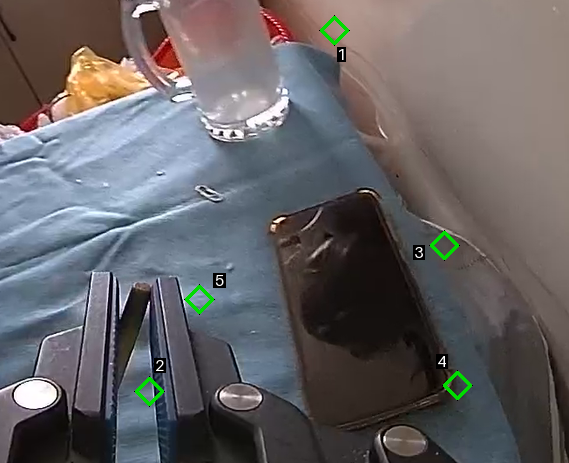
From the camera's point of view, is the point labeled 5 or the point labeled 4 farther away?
It would be the point labeled 5.
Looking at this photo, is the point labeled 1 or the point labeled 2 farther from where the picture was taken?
It would be the point labeled 1.
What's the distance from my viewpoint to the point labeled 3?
About 562 mm from the camera.
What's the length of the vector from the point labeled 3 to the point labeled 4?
Straight line: 309 mm.
